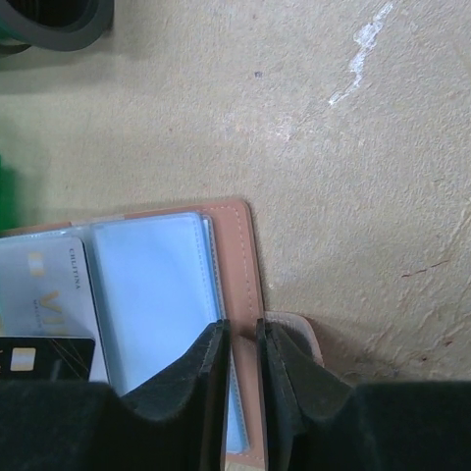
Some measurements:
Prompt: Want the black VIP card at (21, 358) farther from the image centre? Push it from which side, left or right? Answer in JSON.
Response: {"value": "right"}

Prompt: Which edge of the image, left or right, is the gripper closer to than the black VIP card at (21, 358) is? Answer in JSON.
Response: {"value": "right"}

